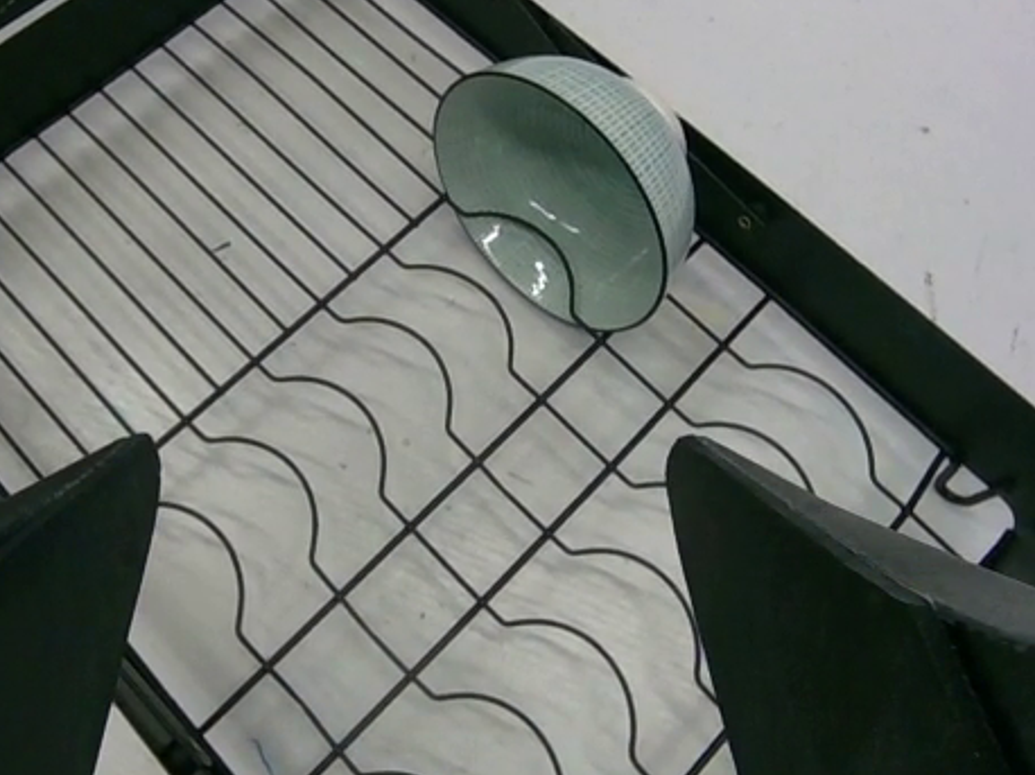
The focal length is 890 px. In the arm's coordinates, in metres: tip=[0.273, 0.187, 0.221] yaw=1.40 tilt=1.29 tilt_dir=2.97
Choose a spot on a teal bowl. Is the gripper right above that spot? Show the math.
Teal bowl: pixel (561, 157)
Going straight down, the gripper lands at: (417, 616)
Error right in the picture ≈ 0.055 m
Error up in the picture ≈ 0.160 m
Picture right, in the arm's axes = (cos(yaw), sin(yaw)) = (cos(1.40), sin(1.40)) = (0.170, 0.985)
Picture up, in the arm's axes = (-sin(yaw), cos(yaw)) = (-0.985, 0.170)
Move = error right × picture right + error up × picture up = 0.055 × (0.170, 0.985) + 0.160 × (-0.985, 0.170) = (-0.148, 0.081) m
Goal = tip + move = (0.273, 0.187) + (-0.148, 0.081) = (0.125, 0.268) m
Distance to move = √((-0.148)² + 0.081²) = 0.169 m
Lined up (within 0.02 m)? 0.169 ≥ 0.02, so no
